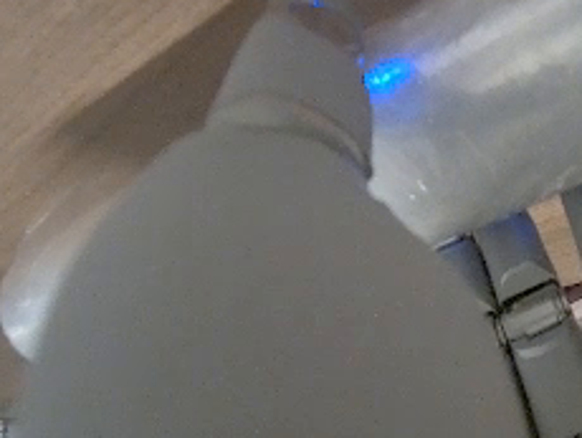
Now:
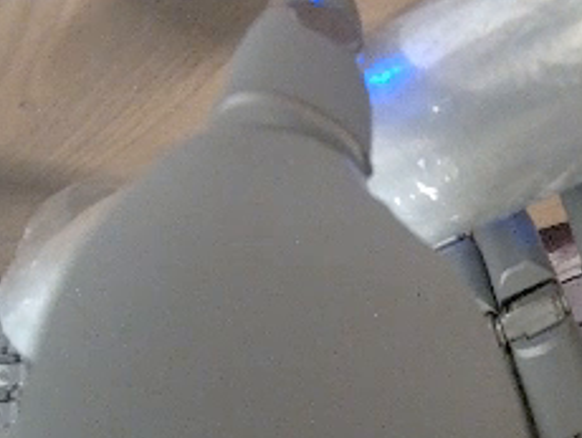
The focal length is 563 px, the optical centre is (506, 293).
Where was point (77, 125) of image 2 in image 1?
out of view
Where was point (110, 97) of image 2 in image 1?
out of view
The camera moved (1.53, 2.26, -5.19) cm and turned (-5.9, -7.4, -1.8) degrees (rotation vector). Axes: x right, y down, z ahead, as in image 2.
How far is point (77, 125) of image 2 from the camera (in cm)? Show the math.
Same point in image 1: out of view, so can't triangulate
Estimated depth ≈ 30.5 cm
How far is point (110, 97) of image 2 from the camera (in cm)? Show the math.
Same point in image 1: out of view, so can't triangulate
Estimated depth ≈ 28.2 cm
